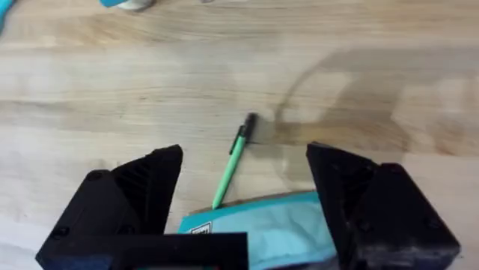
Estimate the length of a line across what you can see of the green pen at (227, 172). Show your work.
Physical size ≈ 14.3 cm
Edge pixels: (212, 208), (253, 113)
Apparent size = √((253 - 212)² + (208 - 113)²) = 103 px
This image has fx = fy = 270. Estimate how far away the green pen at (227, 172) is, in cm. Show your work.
Distance from the camera = focal length · physical size / apparent size = 270 · 14.3 / 103 = 37.5 cm
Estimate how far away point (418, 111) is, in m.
0.307
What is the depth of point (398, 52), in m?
0.308
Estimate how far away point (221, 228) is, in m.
0.333
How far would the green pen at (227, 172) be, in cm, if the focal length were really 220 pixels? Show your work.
Distance from the camera = focal length · physical size / apparent size = 220 · 14.3 / 103 = 30.5 cm
